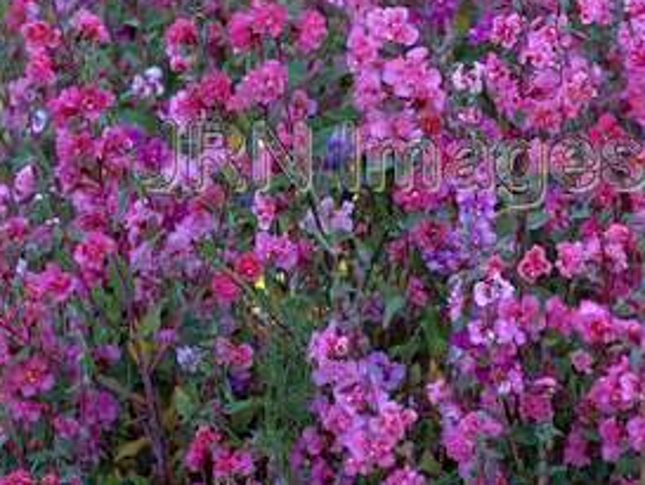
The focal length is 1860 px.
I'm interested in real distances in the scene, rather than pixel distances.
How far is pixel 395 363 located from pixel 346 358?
0.30 m

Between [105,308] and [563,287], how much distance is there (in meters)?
0.67

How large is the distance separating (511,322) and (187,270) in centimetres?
60

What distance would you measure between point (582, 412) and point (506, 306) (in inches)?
11.0

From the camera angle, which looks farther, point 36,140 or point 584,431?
point 36,140

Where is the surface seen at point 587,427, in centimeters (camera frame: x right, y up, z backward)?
(35, -24, -245)

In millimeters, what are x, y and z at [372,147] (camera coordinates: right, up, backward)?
(66, 125, -2455)

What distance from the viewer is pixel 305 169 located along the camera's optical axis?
2467 millimetres

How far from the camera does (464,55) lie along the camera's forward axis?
3.34 m

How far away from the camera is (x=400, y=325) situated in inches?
109

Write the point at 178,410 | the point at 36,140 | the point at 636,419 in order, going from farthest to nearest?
the point at 36,140
the point at 178,410
the point at 636,419

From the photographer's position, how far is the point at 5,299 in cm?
266

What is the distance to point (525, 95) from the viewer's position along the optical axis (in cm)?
250

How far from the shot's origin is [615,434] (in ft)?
7.47

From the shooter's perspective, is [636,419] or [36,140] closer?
[636,419]

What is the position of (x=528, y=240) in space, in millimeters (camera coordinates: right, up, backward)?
(291, 3, -2623)

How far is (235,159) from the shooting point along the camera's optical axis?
259 centimetres

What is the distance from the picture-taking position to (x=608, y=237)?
229 cm

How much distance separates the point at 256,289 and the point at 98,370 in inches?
10.5

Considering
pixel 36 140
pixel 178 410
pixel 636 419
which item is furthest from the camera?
pixel 36 140

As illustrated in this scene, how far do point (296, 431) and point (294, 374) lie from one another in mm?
82

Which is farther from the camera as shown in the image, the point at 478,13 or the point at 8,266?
the point at 478,13

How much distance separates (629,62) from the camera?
253 cm
